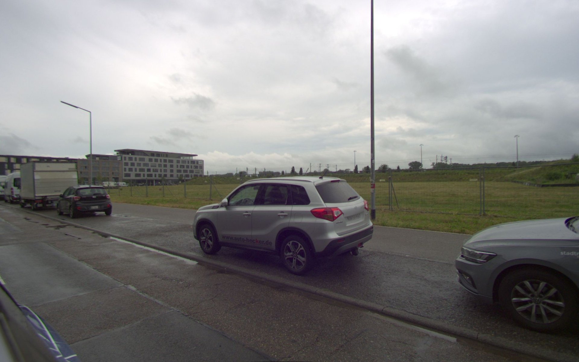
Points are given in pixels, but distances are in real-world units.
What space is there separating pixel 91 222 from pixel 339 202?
1106 centimetres

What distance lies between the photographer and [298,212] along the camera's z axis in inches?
196

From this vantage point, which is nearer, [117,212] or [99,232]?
[99,232]

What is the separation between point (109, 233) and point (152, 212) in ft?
16.7

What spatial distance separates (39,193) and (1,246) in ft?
42.0

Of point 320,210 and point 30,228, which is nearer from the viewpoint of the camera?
point 320,210

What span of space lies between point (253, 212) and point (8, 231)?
9.72 m

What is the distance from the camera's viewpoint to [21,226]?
11338 mm

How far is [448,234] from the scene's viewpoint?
295 inches

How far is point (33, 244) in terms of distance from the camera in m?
7.73

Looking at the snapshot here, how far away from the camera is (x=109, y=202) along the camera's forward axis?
14830mm

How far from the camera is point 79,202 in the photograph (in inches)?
549

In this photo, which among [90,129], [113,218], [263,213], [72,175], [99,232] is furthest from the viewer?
[90,129]

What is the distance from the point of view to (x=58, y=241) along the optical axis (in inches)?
321

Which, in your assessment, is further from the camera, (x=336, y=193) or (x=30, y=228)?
(x=30, y=228)

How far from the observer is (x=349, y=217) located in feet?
16.2

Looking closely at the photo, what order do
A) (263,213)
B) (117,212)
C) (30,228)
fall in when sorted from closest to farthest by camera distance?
1. (263,213)
2. (30,228)
3. (117,212)

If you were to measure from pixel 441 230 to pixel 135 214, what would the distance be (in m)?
12.6

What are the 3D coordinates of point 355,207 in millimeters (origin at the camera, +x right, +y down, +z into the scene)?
(1217, 463, 5168)

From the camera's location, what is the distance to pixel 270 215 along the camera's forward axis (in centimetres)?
533

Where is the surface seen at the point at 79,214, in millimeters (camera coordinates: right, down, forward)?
(-9777, 1574, 14341)

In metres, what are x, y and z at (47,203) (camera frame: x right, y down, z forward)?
(-14.38, 1.38, 18.25)

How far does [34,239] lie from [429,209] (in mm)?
13666
